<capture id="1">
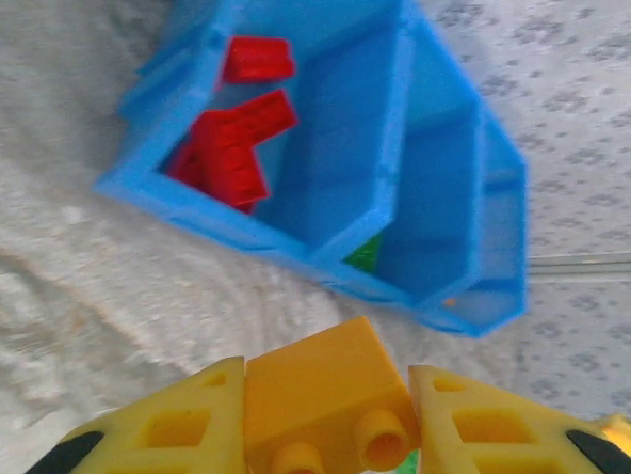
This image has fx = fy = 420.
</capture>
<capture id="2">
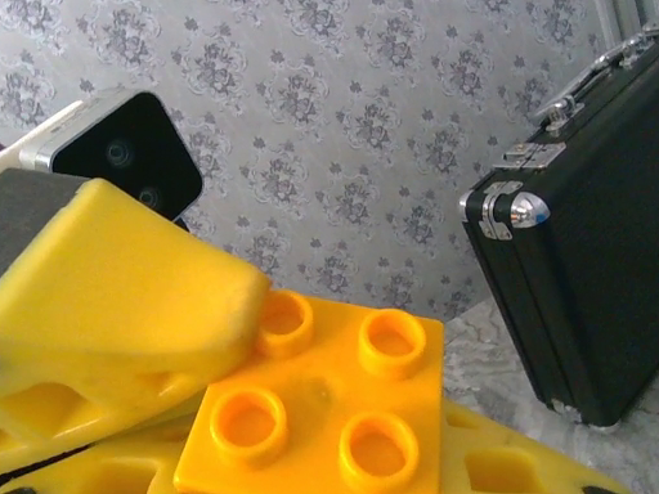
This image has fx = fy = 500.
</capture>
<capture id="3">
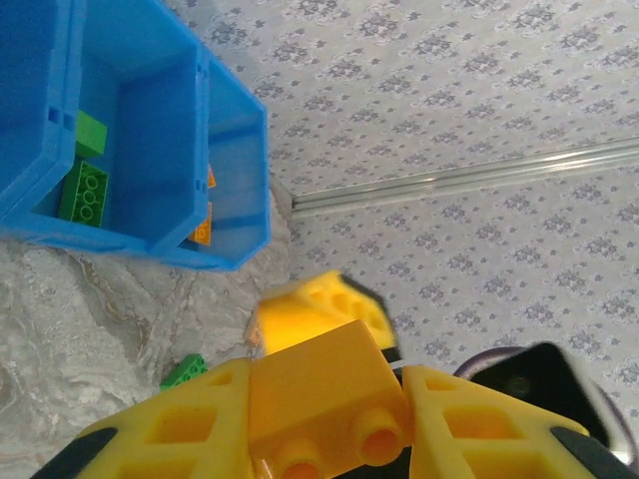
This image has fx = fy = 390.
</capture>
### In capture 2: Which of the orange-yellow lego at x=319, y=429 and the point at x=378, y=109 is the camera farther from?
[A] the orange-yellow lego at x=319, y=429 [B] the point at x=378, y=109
[B]

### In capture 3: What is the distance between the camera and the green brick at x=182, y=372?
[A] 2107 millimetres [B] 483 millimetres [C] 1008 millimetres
[B]

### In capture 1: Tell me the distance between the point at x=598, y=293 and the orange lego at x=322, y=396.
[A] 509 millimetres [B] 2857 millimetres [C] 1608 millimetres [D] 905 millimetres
[D]

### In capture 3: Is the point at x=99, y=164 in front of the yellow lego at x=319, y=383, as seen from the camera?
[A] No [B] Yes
[A]

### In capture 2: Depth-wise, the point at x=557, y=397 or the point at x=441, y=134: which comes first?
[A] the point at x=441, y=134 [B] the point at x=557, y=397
[B]

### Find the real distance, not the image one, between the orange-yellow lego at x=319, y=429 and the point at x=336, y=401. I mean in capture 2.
4 millimetres

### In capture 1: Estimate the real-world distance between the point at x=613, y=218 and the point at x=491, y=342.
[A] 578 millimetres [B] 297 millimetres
[B]

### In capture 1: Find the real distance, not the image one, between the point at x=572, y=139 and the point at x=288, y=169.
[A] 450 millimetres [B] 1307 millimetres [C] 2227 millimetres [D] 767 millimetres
[A]

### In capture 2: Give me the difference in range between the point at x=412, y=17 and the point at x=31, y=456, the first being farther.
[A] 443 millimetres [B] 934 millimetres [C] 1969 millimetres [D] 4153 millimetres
[A]

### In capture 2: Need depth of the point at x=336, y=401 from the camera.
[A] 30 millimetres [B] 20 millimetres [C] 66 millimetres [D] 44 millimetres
[C]

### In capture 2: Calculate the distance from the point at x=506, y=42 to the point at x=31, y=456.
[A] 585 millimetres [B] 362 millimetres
[A]

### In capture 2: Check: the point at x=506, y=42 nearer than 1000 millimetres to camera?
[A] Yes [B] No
[A]

